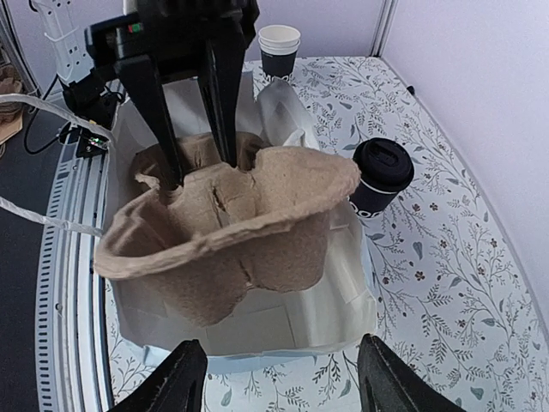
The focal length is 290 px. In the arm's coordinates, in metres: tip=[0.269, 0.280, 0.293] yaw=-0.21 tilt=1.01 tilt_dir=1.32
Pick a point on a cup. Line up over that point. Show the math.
Cup: at (383, 162)
Spot straight below the gripper: (264, 366)
Offset right in the picture ≈ 0.154 m
Offset up in the picture ≈ 0.237 m
Picture right, in the arm's axes = (cos(yaw), sin(yaw)) = (cos(-0.21), sin(-0.21)) = (0.978, -0.208)
Picture up, in the arm's axes = (-sin(yaw), cos(yaw)) = (0.208, 0.978)
Move = offset right × picture right + offset up × picture up = 0.154 × (0.978, -0.208) + 0.237 × (0.208, 0.978) = (0.200, 0.200) m
Goal = tip + move = (0.269, 0.280) + (0.200, 0.200) = (0.469, 0.480) m
Distance to move = √(0.200² + 0.200²) = 0.283 m
Lined up before moving (within 0.02 m)? 0.283 ≥ 0.02, so no
